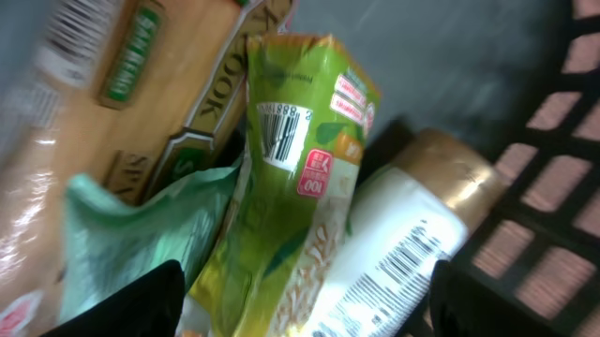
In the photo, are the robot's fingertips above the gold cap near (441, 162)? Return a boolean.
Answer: False.
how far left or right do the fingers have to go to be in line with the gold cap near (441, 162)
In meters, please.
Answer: From here, 0.06m right.
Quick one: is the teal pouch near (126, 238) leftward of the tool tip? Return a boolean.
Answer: True
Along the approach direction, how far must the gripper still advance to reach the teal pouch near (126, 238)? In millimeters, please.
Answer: That'd be 8mm.
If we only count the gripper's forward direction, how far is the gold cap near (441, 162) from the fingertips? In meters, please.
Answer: 0.05m or so.
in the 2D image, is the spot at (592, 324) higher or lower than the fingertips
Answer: In the 2D image, the spot at (592, 324) appears lower than the fingertips.
